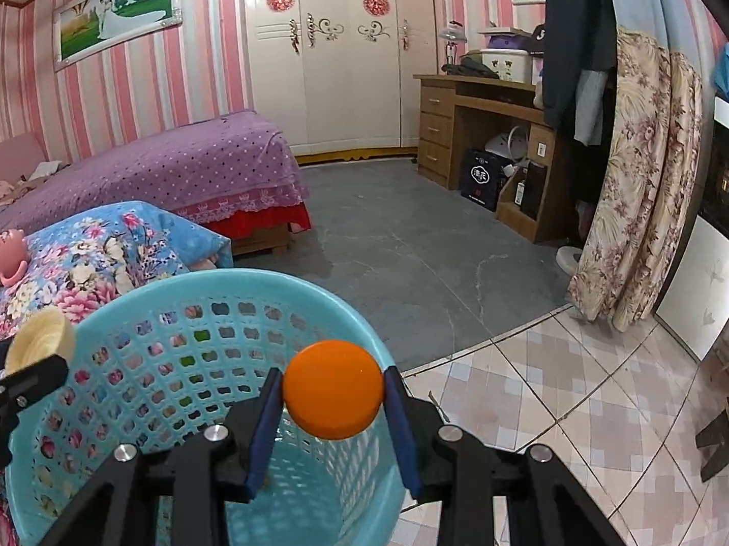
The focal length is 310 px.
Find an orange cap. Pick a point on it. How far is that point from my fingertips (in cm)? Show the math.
Where the fingertips would meet: pixel (334, 379), depth ≈ 12.9 cm
Orange cap: pixel (331, 382), depth ≈ 11.3 cm
Ahead = object depth - fingertip depth = 11.3 - 12.9 = -1.6 cm
Right of the fingertips ≈ -0.1 cm
Down from the fingertips ≈ -0.3 cm
Distance = √(ahead² + right² + down²) = √((-1.6)² + (-0.1)² + (-0.3)²) = 1.6 cm
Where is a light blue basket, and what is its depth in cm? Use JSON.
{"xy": [165, 359], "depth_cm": 24.3}
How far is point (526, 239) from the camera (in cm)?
126.6
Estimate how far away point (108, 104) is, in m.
1.922
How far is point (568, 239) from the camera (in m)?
1.231
